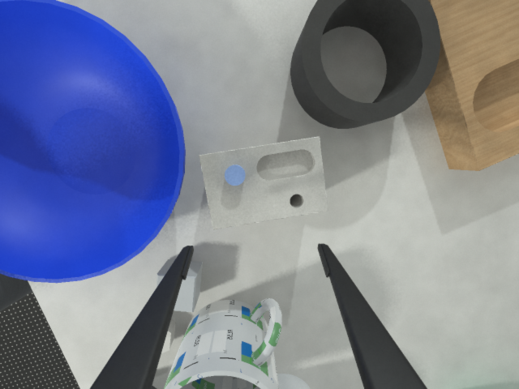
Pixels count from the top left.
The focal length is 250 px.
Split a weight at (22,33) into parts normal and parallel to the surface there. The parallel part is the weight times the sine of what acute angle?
64 deg
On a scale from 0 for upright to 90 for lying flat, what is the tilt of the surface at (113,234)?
46 deg
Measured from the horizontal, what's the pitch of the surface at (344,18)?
90 deg
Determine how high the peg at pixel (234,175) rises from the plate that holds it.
0.008 m
